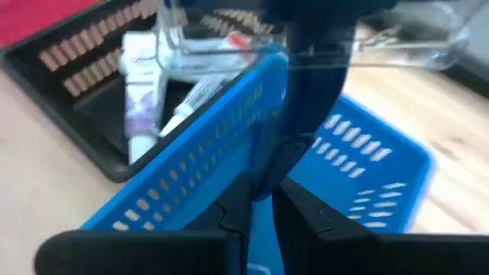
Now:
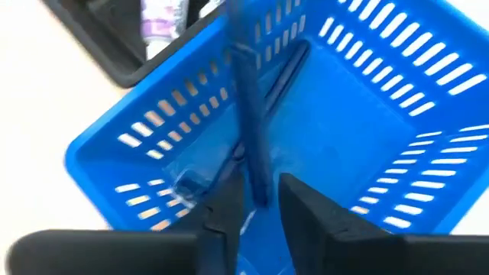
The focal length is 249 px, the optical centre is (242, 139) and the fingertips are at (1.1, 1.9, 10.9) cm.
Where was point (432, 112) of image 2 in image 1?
[365, 174]
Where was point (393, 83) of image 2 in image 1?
[332, 154]
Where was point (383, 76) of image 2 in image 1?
[324, 149]
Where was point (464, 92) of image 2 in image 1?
[382, 160]
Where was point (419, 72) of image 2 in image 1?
[347, 146]
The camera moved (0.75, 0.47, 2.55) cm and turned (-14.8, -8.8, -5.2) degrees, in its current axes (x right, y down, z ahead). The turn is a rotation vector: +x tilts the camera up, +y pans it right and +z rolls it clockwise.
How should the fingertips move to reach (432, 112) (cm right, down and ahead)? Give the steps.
In image 1: (365, 174)
Lens distortion: small
Corrected for the turn = (365, 174) rotated by (14.8, 8.8, 5.2) degrees = (414, 123)
Parallax in x = 414 − 432 = -18 px
Pixels from centre = 414 − 242 = 172 px
Depth = (focal length × move right − pixels from centre × move ahead) / parallax = (249 × 0.75 − 172 × 2.55) / (-18) = (186.75 − 438.6) / (-18) = -251.85 / (-18) = 14.0 cm
Right of the camera = (x − centre x) × depth / focal length = (432 − 242) × 14.0 / 249 = 10.7 cm
Down from the camera = (y − centre y) × depth / focal length = (112 − 139) × 14.0 / 249 = -1.5 cm
From the fingertips = (right, down, depth) − fingertips = (10.7, -1.5, 14.0) − (1.1, 1.9, 10.9) = (9.6, -3.4, 3.1) cm
Between the fingers? no
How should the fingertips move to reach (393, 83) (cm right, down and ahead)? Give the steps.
In image 1: (332, 154)
Lens distortion: small
Corrected for the turn = (332, 154) rotated by (14.8, 8.8, 5.2) degrees = (381, 98)
Parallax in y = 98 − 83 = 15 px
Pixels from centre = 98 − 139 = -41 px
Depth = (focal length × move down − pixels from centre × move ahead) / parallax = (249 × 0.47 − (-41) × 2.55) / 15 = (117.03 − (-104.55)) / 15 = 221.58 / 15 = 14.8 cm
Right of the camera = (x − centre x) × depth / focal length = (393 − 242) × 14.8 / 249 = 9.0 cm
Down from the camera = (y − centre y) × depth / focal length = (83 − 139) × 14.8 / 249 = -3.3 cm
From the fingertips = (right, down, depth) − fingertips = (9.0, -3.3, 14.8) − (1.1, 1.9, 10.9) = (7.9, -5.2, 3.9) cm
Between the fingers? no
